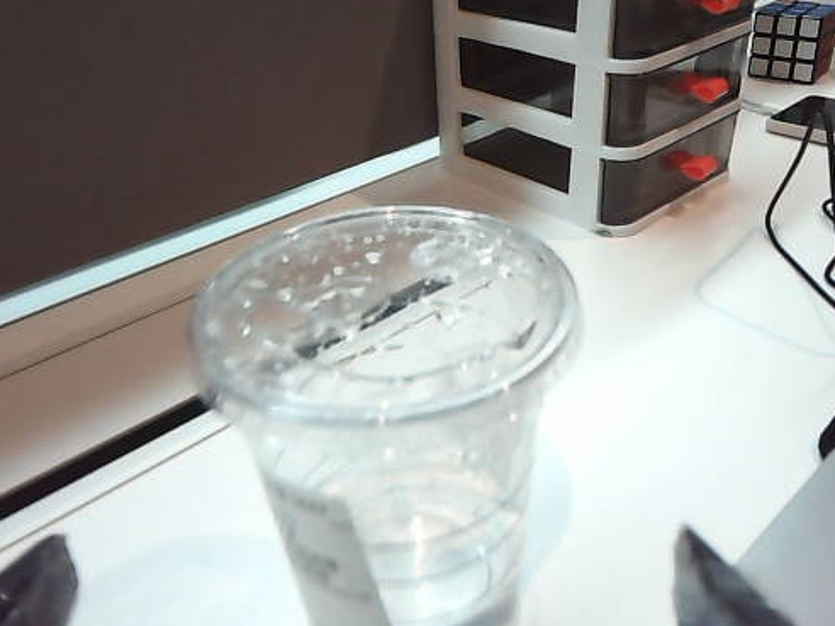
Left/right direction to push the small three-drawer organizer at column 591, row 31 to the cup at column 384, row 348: left.
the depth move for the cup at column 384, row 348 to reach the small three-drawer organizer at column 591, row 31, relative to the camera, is farther
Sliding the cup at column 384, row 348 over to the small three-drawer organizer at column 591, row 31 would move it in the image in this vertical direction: up.
